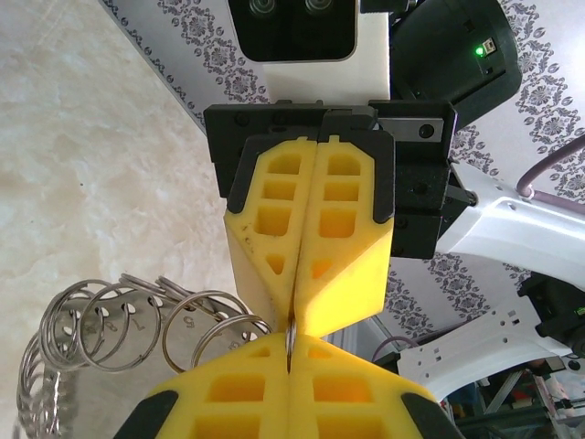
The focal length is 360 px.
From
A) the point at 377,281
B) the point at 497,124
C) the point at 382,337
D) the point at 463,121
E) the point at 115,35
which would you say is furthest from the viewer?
the point at 382,337

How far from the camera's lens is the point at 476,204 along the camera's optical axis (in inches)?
9.79

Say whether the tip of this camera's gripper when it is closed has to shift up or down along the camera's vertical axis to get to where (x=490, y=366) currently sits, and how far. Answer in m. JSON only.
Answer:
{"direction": "down", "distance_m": 0.132}

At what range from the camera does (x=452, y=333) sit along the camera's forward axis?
1.522 ft

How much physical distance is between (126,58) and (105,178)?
24.0 centimetres

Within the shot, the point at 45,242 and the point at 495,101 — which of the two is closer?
the point at 495,101

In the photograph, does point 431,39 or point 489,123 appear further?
point 489,123

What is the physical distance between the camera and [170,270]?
1.406 ft

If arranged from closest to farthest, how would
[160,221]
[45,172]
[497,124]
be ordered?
1. [45,172]
2. [160,221]
3. [497,124]

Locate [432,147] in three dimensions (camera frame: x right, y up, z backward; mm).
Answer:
(62, 31, -151)

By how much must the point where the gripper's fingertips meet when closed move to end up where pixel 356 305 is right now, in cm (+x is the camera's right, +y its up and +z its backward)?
(2.0, 1.0, -1.1)

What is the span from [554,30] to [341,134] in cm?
60.1

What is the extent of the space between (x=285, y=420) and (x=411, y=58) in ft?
0.631

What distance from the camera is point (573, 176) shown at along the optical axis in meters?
0.623

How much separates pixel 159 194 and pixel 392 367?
407 millimetres

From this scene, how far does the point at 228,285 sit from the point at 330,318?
41.5 cm

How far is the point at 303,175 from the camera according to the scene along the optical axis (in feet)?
0.381

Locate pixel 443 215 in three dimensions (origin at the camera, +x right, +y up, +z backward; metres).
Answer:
(0.108, 0.005, -0.246)

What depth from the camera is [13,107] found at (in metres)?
0.358

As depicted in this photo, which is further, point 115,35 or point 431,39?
point 115,35

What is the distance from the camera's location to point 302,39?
0.125 m

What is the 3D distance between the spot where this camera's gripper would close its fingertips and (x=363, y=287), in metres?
0.028

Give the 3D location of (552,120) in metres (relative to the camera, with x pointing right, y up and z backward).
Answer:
(0.436, 0.168, -0.583)

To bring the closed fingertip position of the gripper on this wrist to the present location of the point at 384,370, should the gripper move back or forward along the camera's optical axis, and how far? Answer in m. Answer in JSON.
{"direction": "back", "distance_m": 0.021}

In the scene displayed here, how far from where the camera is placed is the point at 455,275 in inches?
30.49

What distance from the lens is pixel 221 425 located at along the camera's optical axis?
6.0cm

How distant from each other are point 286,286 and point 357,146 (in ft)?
0.183
